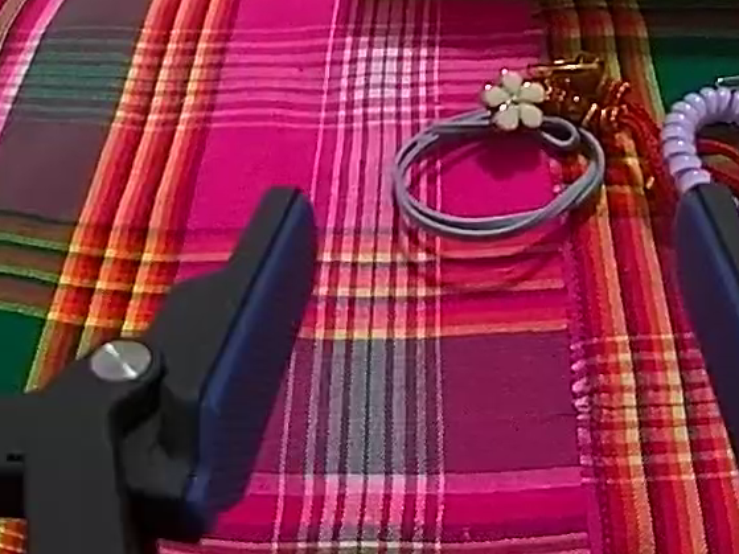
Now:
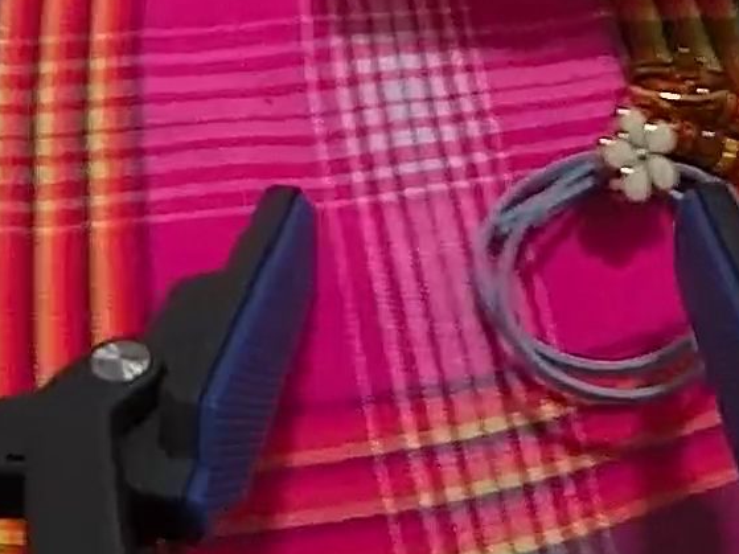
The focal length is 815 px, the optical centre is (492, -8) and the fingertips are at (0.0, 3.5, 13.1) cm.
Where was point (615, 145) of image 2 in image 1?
[494, 90]
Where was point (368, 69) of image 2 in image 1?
[363, 54]
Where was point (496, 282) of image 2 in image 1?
[403, 172]
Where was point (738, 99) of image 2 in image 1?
[616, 81]
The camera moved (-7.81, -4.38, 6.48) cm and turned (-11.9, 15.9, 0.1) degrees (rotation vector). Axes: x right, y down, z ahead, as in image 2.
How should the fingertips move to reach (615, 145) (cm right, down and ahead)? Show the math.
Same point in image 1: (494, 90)
Lens distortion: small
Without the rotation = (494, 90) rotated by (11.9, -15.9, -0.1) degrees = (262, -80)
Disparity in x = 262 - 615 = -353 px
Pixels from centre = 262 - 492 = -230 px
Depth = (focal length * move right - pixels from centre * move ahead) / disparity = (815 * (-7.81) - (-230) * 6.48) / (-353) = (-6365.15 - (-1490.4)) / (-353) = -4874.75 / (-353) = 13.8 cm
Right of the camera = (x - centre x) * depth / focal length = (615 - 492) * 13.8 / 815 = 2.1 cm
Down from the camera = (y - centre y) * depth / focal length = (145 - (-8)) * 13.8 / 815 = 2.6 cm
Offset = (right, down, depth) - fingertips = (2.1, 2.6, 13.8) - (0.0, 3.5, 13.1) = (2.1, -0.9, 0.7) cm
If I closed now, would that point be between the fingertips? maybe
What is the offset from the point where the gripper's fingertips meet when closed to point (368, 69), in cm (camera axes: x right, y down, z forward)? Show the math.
Same point in image 1: (363, 54)
Lens distortion: small
Without the rotation = (363, 54) rotated by (11.9, -15.9, -0.1) degrees = (111, -119)
Disparity in x = 111 - 368 = -257 px
Pixels from centre = 111 - 492 = -381 px
Depth = (focal length * move right - pixels from centre * move ahead) / disparity = (815 * (-7.81) - (-381) * 6.48) / (-257) = (-6365.15 - (-2468.88)) / (-257) = -3896.27 / (-257) = 15.2 cm
Right of the camera = (x - centre x) * depth / focal length = (368 - 492) * 15.2 / 815 = -2.3 cm
Down from the camera = (y - centre y) * depth / focal length = (69 - (-8)) * 15.2 / 815 = 1.4 cm
Offset = (right, down, depth) - fingertips = (-2.3, 1.4, 15.2) - (0.0, 3.5, 13.1) = (-2.3, -2.1, 2.1) cm
If I closed now, would that point be between the fingertips? no
